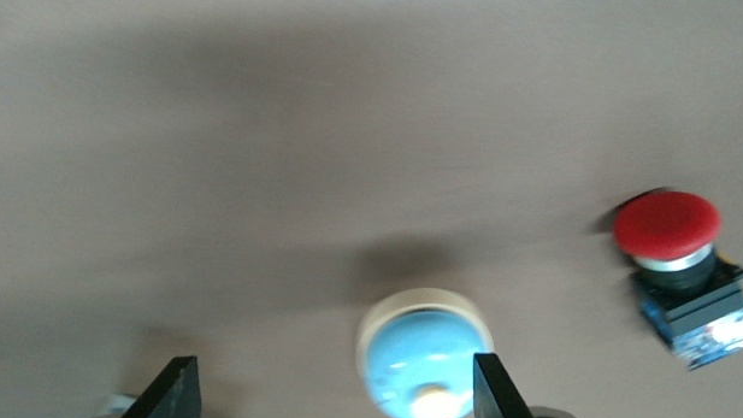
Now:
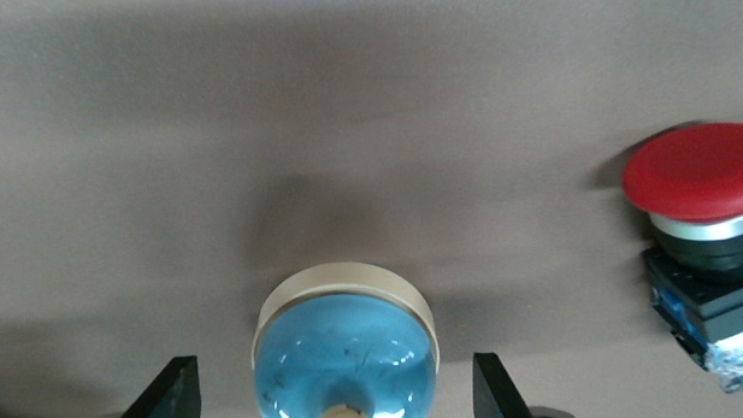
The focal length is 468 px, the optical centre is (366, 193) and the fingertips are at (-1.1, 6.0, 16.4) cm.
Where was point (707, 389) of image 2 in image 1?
[680, 370]
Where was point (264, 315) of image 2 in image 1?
[370, 325]
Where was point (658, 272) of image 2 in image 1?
[640, 289]
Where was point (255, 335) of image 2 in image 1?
[364, 340]
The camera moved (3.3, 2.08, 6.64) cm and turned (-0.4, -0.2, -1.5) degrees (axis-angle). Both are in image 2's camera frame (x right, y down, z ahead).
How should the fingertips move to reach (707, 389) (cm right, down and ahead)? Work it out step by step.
Same point in image 1: (680, 370)
Lens distortion: small
Without the rotation = (680, 370) rotated by (0.4, 0.2, 1.5) degrees = (677, 375)
Shift in x = 677 - 707 = -30 px
Pixels from centre = 677 - 366 = 311 px
Depth = (focal length · move right - pixels from centre · move ahead) / shift = (468 · 3.3 - 311 · 6.64) / (-30) = (1544.4 - 2065.04) / (-30) = -520.64 / (-30) = 17.4 cm
Right of the camera ≈ 12.9 cm
Down from the camera ≈ 7.4 cm
Offset = (right, down, depth) - fingertips = (12.9, 7.4, 17.4) - (-1.1, 6.0, 16.4) = (14.0, 1.4, 1.0) cm
Would the fingertips close on that exact spot? no
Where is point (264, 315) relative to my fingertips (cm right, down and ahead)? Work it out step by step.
Same point in image 1: (370, 325)
Lens distortion: small
Without the rotation = (370, 325) rotated by (0.4, 0.2, 1.5) degrees = (368, 322)
Shift in x = 368 - 264 = 104 px
Pixels from centre = 368 - 366 = 2 px
Depth = (focal length · move right - pixels from centre · move ahead) / shift = (468 · 3.3 - 2 · 6.64) / 104 = (1544.4 - 13.28) / 104 = 1531.12 / 104 = 14.7 cm
Right of the camera = (x - centre x) · depth / focal length = (264 - 366) · 14.7 / 468 = -3.2 cm
Down from the camera = (y - centre y) · depth / focal length = (315 - 193) · 14.7 / 468 = 3.8 cm
Offset = (right, down, depth) - fingertips = (-3.2, 3.8, 14.7) - (-1.1, 6.0, 16.4) = (-2.1, -2.2, -1.7) cm
Would the fingertips close on that exact spot? no
